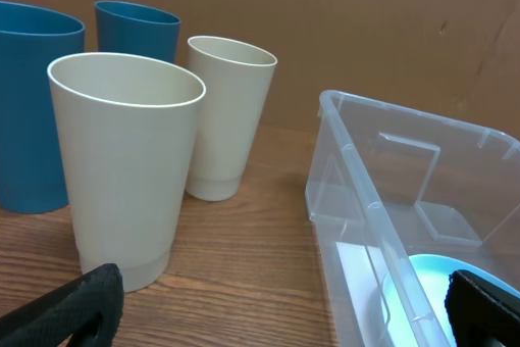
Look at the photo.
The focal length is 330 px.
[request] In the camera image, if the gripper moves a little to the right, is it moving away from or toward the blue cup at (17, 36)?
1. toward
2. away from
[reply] 2
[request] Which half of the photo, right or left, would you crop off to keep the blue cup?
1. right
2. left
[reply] 1
